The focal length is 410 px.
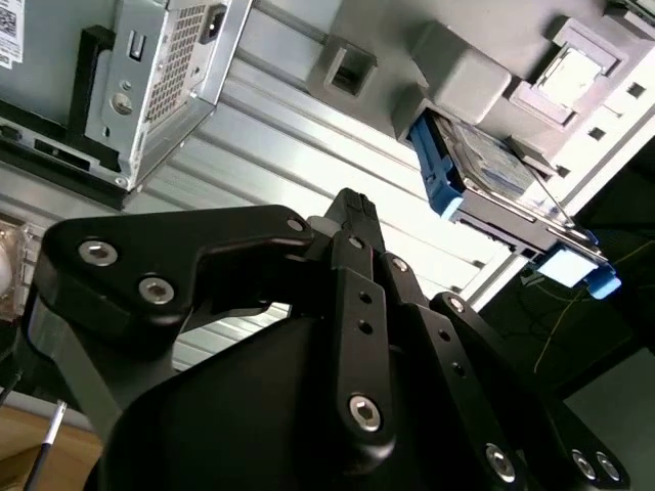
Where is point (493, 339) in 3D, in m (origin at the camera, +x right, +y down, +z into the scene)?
(0.046, 0.026, 0.111)

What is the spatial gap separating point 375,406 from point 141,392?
39 mm

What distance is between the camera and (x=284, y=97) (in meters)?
0.34

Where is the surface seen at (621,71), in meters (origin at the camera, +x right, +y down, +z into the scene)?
(0.223, -0.130, 0.303)

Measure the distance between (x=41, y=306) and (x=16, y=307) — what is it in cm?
53.6

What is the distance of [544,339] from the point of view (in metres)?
1.56

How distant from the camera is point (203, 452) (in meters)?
0.06

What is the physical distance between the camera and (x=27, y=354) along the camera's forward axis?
0.08m

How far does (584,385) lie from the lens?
65.09 inches

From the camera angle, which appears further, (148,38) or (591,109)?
(591,109)

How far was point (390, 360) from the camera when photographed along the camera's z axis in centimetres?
9.1

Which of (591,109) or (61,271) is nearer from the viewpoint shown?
(61,271)

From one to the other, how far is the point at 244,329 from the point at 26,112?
1.152 feet

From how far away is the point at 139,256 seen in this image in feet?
0.25

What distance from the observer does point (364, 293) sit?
97 millimetres

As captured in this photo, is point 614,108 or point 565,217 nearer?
point 565,217

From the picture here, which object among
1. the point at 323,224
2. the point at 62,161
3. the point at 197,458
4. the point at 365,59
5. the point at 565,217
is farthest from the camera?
the point at 365,59

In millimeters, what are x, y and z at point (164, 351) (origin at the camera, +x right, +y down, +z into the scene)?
(-30, 20, 74)

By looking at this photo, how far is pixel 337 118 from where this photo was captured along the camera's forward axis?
1.128 feet

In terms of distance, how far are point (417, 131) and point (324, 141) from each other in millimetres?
92

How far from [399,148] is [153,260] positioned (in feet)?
1.01

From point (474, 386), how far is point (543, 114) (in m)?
0.30

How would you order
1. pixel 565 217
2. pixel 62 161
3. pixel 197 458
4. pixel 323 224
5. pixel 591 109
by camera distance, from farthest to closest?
pixel 591 109, pixel 565 217, pixel 62 161, pixel 323 224, pixel 197 458
